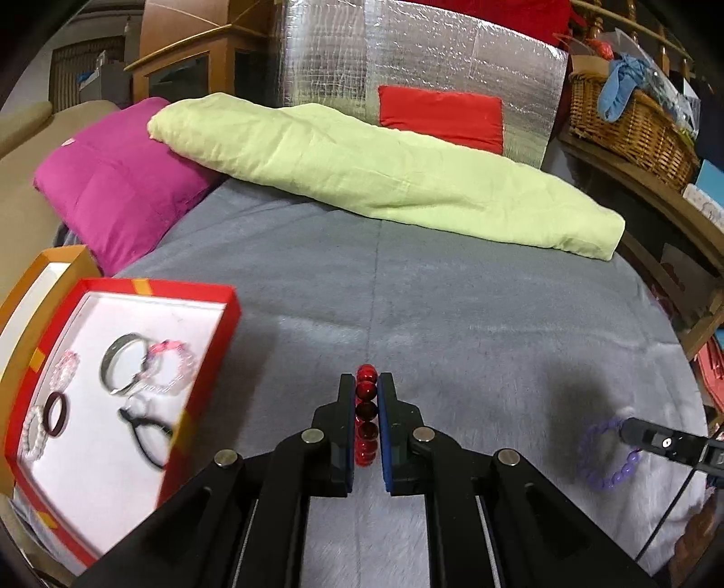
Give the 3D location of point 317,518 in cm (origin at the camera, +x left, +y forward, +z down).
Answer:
(2.6, 13.0, 12.5)

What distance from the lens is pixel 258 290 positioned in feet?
0.86

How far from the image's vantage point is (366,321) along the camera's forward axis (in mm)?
247

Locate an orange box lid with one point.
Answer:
(27,289)

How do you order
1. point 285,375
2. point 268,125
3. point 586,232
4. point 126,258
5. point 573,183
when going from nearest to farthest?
point 285,375 → point 126,258 → point 268,125 → point 586,232 → point 573,183

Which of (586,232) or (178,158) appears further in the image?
(586,232)

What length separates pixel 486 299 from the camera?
281 mm

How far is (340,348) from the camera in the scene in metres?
0.23

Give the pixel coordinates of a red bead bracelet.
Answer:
(366, 415)

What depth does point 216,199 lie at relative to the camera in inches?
14.80

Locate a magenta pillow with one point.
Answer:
[118, 180]

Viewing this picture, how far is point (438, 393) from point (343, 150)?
1.067 ft

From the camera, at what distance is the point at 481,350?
0.755ft

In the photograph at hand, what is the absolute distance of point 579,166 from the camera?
71.3cm

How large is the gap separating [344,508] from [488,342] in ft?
0.61

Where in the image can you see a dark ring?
(56, 414)

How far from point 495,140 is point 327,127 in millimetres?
574

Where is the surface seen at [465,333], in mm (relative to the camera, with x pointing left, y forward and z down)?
(-97, 244, 22)

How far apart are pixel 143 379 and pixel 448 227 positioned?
41.3cm

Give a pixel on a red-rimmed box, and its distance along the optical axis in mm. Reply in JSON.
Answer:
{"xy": [206, 357], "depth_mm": 170}

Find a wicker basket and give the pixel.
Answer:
(634, 121)

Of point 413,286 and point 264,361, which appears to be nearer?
point 264,361

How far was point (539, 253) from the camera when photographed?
0.38 meters
